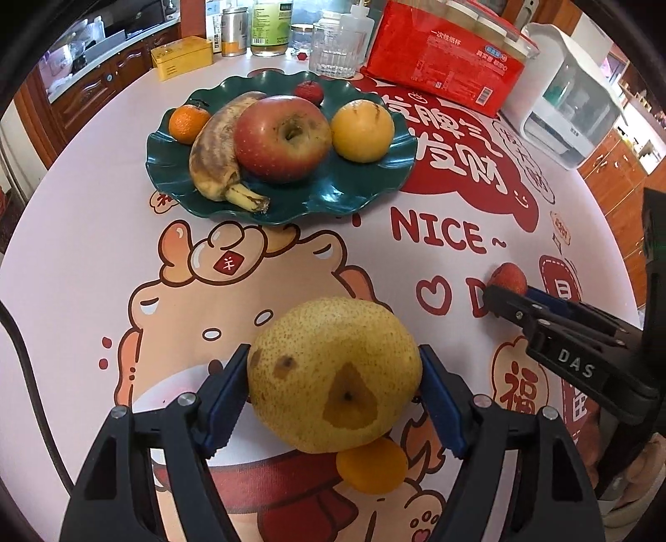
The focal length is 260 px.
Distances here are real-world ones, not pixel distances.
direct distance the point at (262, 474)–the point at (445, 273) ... 0.179 m
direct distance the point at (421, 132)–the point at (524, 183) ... 0.174 m
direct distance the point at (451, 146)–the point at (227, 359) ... 0.323 m
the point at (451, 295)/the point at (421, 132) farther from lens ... The point at (421, 132)
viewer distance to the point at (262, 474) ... 0.106 m
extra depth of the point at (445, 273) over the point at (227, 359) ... 0.048 m
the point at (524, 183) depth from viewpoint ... 0.273 m
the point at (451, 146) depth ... 0.261 m
